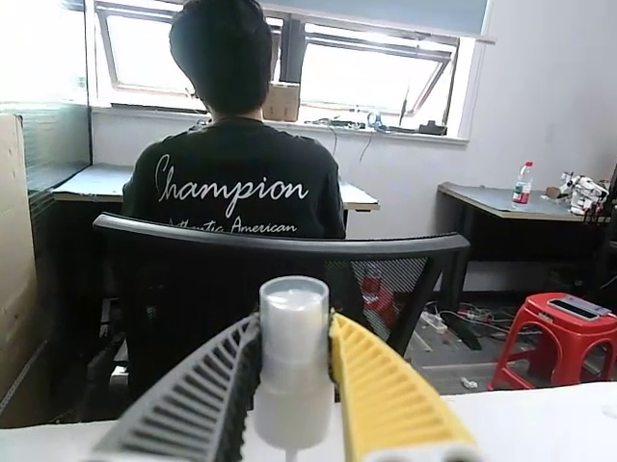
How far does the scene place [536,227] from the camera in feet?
7.48

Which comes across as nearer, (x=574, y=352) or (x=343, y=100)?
(x=574, y=352)

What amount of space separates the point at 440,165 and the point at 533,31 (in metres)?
0.77

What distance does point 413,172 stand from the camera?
219.8 cm

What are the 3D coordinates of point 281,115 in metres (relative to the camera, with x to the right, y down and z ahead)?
(-0.126, -0.553, 2.038)

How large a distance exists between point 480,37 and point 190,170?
6.109 ft

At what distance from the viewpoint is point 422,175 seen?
2208 mm

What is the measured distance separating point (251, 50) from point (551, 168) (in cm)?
208.3

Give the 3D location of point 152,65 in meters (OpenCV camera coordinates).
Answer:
(-0.685, -0.744, 1.933)

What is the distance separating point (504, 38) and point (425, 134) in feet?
1.91

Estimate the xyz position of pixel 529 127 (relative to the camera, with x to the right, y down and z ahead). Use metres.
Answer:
(1.134, -0.545, 2.235)

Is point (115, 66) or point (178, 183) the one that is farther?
point (115, 66)

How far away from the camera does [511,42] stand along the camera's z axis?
212.3 centimetres

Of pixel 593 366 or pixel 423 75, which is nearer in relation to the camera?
pixel 593 366

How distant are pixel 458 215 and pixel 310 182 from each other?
5.663ft

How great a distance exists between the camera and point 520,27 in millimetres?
2112

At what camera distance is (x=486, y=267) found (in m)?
2.30

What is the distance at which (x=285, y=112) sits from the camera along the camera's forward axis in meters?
2.03

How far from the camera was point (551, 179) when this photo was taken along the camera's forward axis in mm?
2342

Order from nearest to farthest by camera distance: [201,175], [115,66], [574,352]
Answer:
1. [201,175]
2. [574,352]
3. [115,66]

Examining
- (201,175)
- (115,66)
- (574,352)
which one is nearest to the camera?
(201,175)

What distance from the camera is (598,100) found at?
88.91 inches

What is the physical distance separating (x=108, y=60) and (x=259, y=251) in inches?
68.81
